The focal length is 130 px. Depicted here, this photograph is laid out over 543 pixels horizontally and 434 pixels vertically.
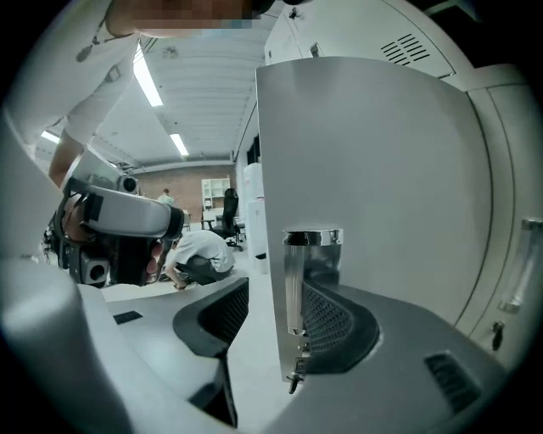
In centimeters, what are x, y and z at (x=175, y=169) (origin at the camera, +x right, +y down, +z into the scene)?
(-354.0, -172.0, 389.2)

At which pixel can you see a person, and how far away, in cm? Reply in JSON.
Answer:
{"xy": [199, 254], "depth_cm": 100.6}

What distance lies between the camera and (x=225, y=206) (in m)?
2.136

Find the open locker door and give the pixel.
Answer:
(373, 170)

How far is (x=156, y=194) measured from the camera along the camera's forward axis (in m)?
3.738

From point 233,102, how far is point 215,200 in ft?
10.761

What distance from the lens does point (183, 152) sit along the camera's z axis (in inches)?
117.69

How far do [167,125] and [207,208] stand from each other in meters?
2.965

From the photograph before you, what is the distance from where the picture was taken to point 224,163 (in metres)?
4.381

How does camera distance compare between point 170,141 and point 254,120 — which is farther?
point 170,141

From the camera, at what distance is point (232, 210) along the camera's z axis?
2.166 meters

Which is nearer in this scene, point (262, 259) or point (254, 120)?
point (262, 259)

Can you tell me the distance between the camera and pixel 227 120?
101.13 inches

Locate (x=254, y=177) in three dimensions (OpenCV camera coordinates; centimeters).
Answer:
(-21.3, -48.5, 157.1)

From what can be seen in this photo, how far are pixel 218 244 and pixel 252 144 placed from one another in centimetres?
335.6

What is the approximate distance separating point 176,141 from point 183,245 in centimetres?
294.1

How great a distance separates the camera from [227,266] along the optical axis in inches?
43.69

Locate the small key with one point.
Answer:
(296, 380)

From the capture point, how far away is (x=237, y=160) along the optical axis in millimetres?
4144

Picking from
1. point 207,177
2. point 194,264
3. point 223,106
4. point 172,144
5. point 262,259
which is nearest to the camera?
point 194,264
